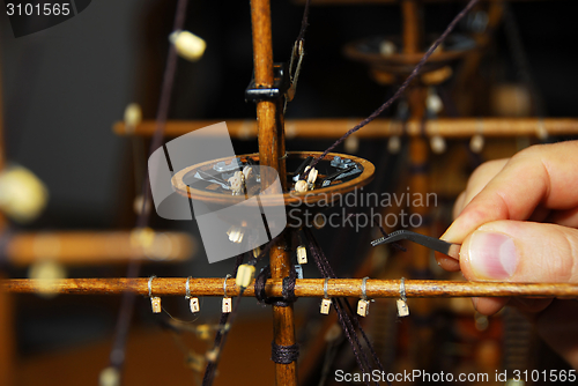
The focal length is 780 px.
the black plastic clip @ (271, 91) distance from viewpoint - 18 centimetres
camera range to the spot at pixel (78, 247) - 20 centimetres
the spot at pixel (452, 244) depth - 20 centimetres
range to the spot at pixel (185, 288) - 19 centimetres
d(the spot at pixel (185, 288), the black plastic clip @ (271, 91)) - 5 centimetres
